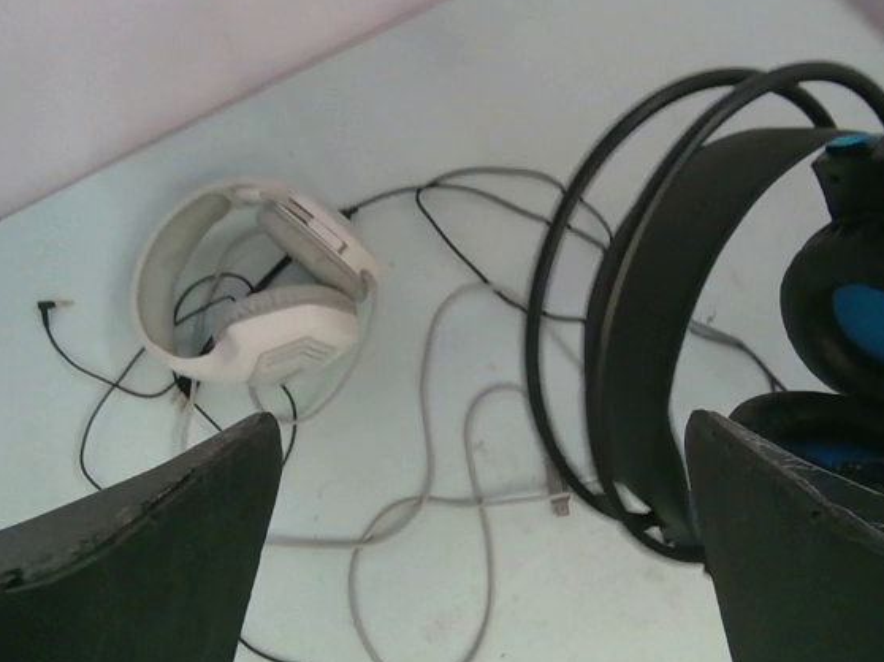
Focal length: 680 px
Q1. To bring the white-grey headphones and the gripper together by moving only the white-grey headphones, which way should it go in the camera view: right or left?
A1. right

Q2. Between the white-grey headphones and the image centre, which has the larger pixel x-coordinate, the object or the centre?
A2. the centre

